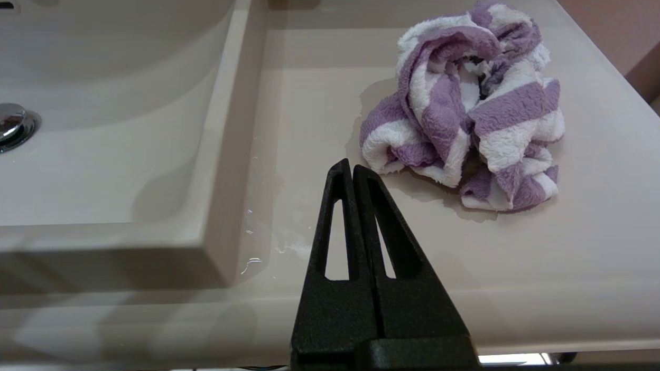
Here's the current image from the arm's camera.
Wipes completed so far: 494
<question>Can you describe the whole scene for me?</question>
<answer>A black gripper with two slotted fingers points across a pale, glossy counter. A crumpled purple and white striped cloth lies ahead of it to the right, and a white sink with a shiny metal drain is on the left. There are a few drops of water on the counter beside the sink.</answer>
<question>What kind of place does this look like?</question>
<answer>It looks like a washroom counter with a basin built up beside it.</answer>
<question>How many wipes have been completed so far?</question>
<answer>494 wipes</answer>
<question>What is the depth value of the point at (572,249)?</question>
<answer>about 8.8 inches</answer>
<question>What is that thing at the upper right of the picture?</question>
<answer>A crumpled striped towel</answer>
